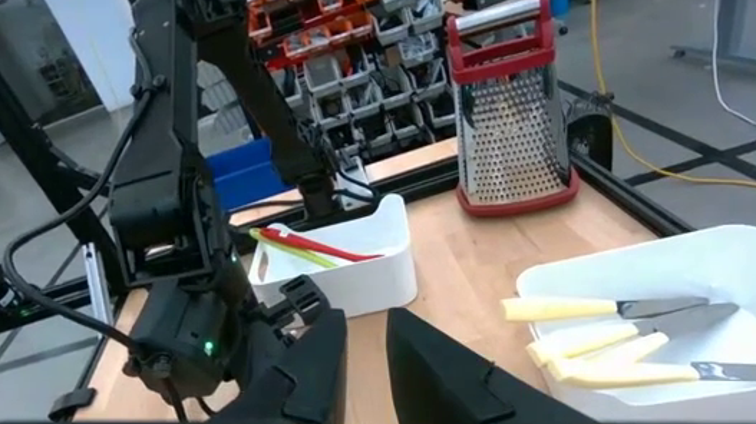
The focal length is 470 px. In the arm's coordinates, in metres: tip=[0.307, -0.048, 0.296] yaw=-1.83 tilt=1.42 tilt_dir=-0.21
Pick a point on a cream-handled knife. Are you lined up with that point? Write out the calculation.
Cream-handled knife: at (524, 308)
Spot straight below the gripper: below the image
Offset right in the image ~ 0.095 m
Offset up in the image ~ 0.203 m
Image right, in the arm's axes = (cos(yaw), sin(yaw)) = (cos(-1.83), sin(-1.83)) = (-0.256, -0.967)
Image up, in the arm's axes = (-sin(yaw), cos(yaw)) = (0.967, -0.256)
Move = offset right * image right + offset up * image up = 0.095 * (-0.256, -0.967) + 0.203 * (0.967, -0.256) = (0.172, -0.144) m
Target = tip + move = (0.307, -0.048) + (0.172, -0.144) = (0.479, -0.192) m
Length of the move = sqrt(0.172**2 + (-0.144)**2) = 0.224 m
Lined up (within 0.02 m)? 0.224 >= 0.02, so no
